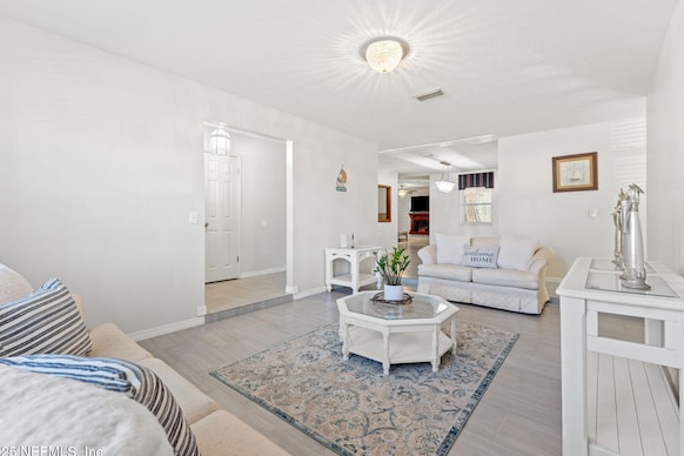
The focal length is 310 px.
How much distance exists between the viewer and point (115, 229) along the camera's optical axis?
281 centimetres

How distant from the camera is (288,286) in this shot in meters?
4.39

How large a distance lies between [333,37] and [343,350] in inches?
97.7

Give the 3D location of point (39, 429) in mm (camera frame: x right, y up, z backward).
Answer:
(-355, -237, -380)

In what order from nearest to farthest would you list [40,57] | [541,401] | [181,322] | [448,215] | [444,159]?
1. [541,401]
2. [40,57]
3. [181,322]
4. [444,159]
5. [448,215]

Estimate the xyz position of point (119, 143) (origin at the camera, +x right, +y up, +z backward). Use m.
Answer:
(-1.97, 0.75, -2.81)

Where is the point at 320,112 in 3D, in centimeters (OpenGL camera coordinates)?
(-28, 155, -417)

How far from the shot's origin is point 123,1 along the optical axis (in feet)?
6.87

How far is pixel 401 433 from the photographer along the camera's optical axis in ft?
5.53

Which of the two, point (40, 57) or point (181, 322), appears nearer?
point (40, 57)

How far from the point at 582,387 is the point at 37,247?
11.7 ft

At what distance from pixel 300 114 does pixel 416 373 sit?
11.4 ft

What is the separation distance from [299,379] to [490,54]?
9.90ft

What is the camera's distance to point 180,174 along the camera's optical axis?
3.22m

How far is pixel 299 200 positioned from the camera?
4.45 m

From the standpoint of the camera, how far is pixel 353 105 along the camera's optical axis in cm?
387

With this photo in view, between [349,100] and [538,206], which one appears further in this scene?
[538,206]

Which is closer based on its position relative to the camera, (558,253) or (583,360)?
(583,360)

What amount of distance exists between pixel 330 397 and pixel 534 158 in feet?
16.0

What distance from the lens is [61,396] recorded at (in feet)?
1.44

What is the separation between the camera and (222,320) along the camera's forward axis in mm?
3550

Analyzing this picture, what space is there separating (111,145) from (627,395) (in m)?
4.04

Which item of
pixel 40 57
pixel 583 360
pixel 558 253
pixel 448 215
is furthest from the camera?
pixel 448 215
